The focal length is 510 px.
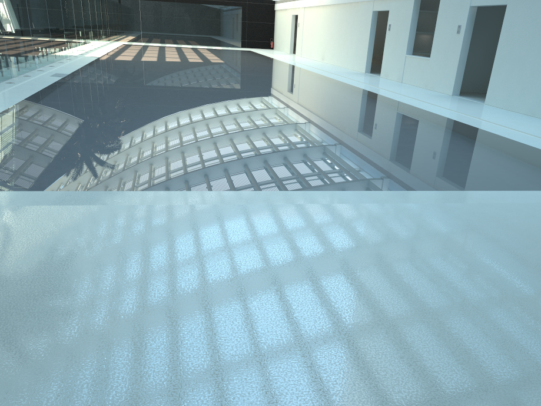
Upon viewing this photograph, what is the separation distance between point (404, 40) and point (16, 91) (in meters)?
12.8

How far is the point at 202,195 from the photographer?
5163 mm

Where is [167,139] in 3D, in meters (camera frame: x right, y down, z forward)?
(-1.48, -0.88, 7.69)

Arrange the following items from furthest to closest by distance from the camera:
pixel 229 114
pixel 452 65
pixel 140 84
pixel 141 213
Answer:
pixel 452 65, pixel 140 84, pixel 229 114, pixel 141 213

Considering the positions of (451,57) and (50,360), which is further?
(451,57)

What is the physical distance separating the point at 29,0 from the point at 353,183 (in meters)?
14.0

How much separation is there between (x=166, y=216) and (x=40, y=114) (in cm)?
581

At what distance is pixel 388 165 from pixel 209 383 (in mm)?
5161

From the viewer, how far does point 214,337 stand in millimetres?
2622

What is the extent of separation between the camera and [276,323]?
280 centimetres

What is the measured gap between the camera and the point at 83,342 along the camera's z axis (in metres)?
2.53

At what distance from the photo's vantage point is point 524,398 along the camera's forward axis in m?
2.25

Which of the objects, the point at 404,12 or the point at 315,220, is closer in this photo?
the point at 315,220

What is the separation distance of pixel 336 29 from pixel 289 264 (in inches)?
979

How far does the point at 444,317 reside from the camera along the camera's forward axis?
9.68 ft

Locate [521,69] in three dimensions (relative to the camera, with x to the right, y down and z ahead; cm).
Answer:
(584, -302, 1264)

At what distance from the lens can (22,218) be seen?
419 cm

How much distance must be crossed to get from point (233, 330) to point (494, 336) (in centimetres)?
146

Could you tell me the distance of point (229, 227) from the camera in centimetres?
423

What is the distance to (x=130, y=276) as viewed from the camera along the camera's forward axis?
3.28 metres

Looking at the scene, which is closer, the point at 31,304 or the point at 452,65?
the point at 31,304

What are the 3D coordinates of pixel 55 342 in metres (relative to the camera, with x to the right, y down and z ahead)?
(-1.09, 0.70, 2.51)

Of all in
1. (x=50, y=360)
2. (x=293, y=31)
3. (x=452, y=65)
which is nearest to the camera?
(x=50, y=360)
